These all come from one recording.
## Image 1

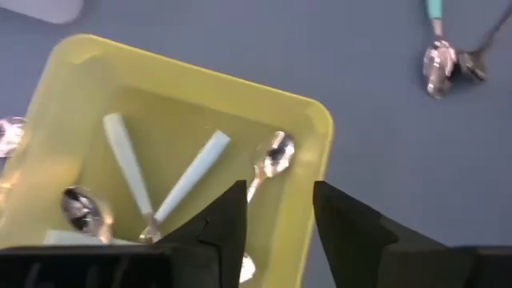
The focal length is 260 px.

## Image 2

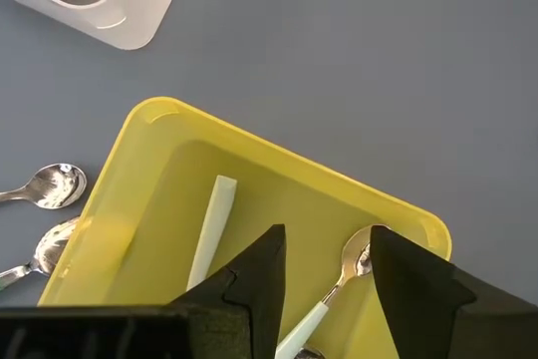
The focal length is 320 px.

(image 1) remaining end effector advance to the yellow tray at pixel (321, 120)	0.084m.
